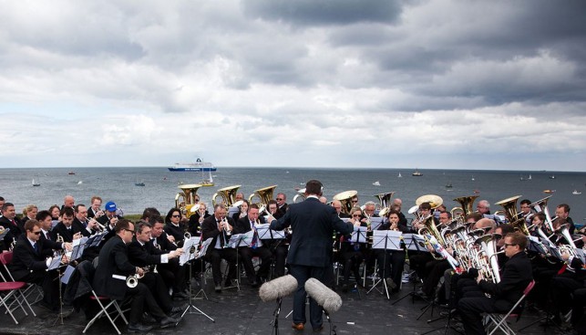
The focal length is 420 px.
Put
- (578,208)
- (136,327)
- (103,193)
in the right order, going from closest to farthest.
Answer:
(136,327)
(578,208)
(103,193)

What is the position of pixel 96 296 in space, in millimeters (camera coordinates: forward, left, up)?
(6504, 3060, -1997)

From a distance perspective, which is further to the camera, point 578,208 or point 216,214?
point 578,208

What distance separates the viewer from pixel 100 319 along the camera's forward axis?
7.15 metres

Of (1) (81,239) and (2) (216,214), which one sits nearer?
(1) (81,239)

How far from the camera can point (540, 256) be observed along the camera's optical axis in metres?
8.04

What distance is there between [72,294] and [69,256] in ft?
2.41

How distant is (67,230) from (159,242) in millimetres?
2549

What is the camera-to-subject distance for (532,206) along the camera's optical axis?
953 centimetres

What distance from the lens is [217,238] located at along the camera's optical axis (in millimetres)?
9586

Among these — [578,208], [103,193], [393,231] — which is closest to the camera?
[393,231]

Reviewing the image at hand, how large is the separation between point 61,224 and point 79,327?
3.35 m

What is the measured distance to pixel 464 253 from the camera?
712 centimetres

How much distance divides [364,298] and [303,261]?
3.04 m

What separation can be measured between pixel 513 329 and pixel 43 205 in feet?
191

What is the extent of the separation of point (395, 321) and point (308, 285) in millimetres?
3045

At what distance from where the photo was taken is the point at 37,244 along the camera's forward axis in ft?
25.9

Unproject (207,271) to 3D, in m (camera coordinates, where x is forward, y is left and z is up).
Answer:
(11.00, 2.25, -2.73)

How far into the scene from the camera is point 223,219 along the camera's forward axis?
940 centimetres

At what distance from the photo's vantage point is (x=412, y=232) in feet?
33.2

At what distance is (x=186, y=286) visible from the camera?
9375mm

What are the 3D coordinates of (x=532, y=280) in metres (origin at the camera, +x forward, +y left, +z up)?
(5.82, -3.33, -1.57)
